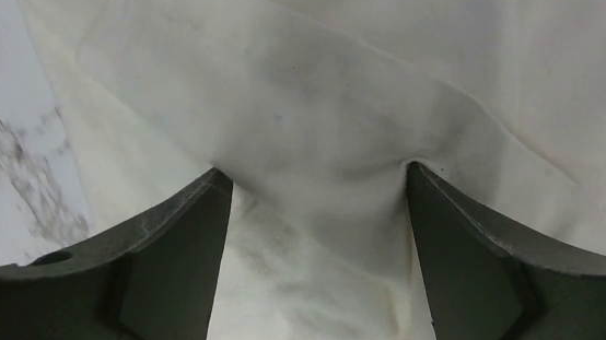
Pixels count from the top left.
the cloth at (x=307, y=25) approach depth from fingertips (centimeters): 3.2
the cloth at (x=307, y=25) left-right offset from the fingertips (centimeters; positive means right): -0.3
